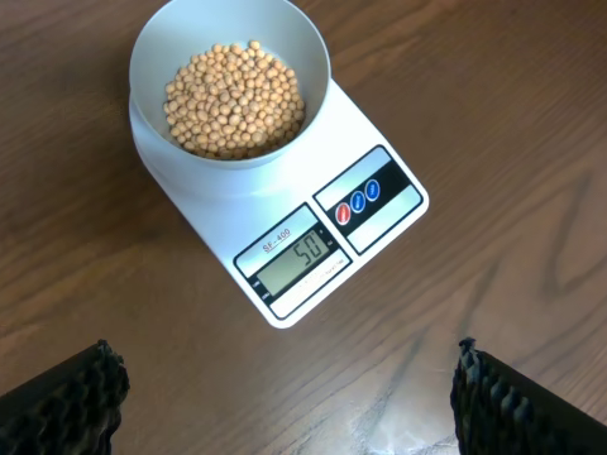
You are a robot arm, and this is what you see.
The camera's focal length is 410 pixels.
Could you say whether the scale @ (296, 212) or the bowl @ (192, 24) is closer to the end effector tips?
The scale
